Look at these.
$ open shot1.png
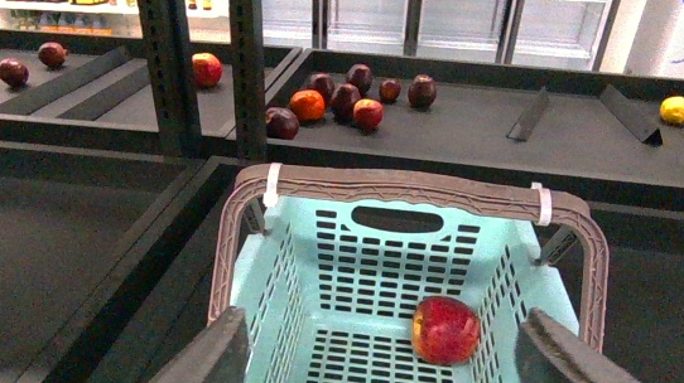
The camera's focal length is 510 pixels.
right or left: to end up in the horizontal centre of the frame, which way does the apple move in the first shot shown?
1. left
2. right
1
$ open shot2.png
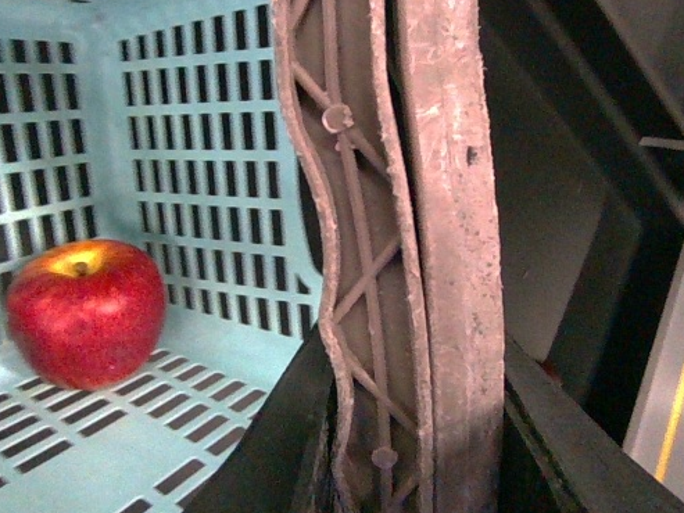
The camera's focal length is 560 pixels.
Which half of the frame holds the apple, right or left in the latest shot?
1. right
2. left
2
